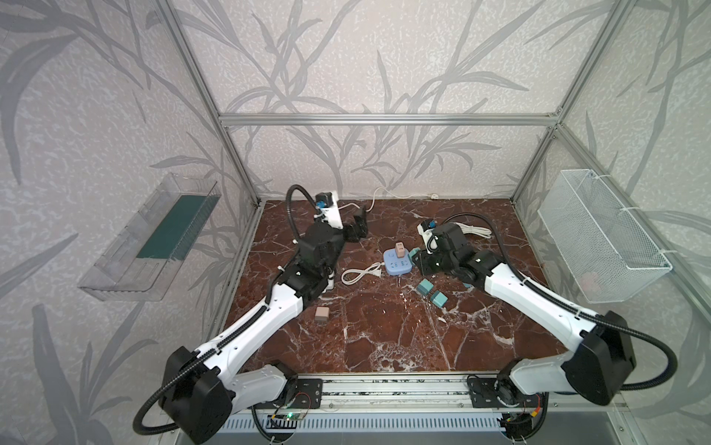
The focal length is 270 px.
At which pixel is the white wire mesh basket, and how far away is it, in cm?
(603, 261), 79.0 cm
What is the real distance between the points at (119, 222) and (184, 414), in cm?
45.7
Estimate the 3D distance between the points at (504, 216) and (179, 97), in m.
1.258
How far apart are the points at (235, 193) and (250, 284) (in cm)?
40.0
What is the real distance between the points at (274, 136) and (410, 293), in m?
0.774
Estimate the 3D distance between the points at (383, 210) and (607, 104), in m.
0.818
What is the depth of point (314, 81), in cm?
89.6
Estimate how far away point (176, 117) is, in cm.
79.8
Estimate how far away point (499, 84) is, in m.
0.902
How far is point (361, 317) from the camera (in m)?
0.901
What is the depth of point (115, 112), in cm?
60.5
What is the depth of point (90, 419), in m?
0.554
